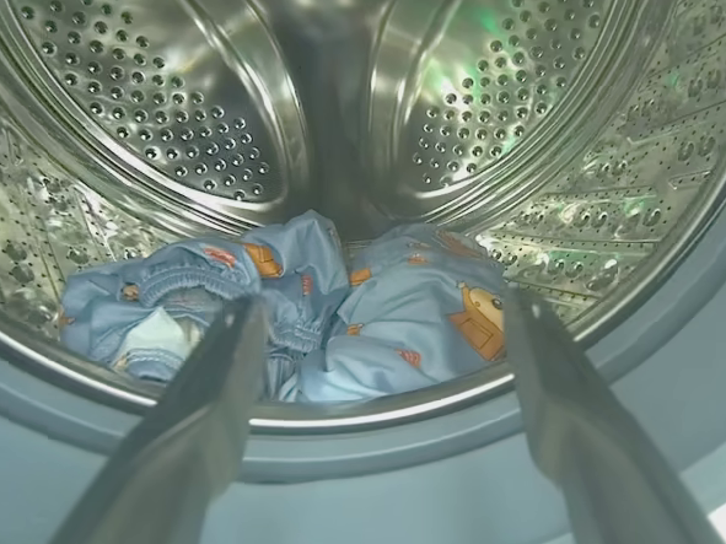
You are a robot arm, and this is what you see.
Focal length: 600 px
Is the spot at (601, 332) or is the spot at (290, 252) the farther one from the camera?

The more distant is the spot at (290, 252).

Is the spot at (369, 524) at less than 0.43 metres from the camera?

yes

Is the spot at (96, 334) further back in the scene than the spot at (485, 478)?

yes

Estimate how far from the lens the spot at (484, 466) is.

It's about 0.227 metres away.

Please tell me the depth of the spot at (249, 517) as seen from the camera.

Approximately 0.230 metres.

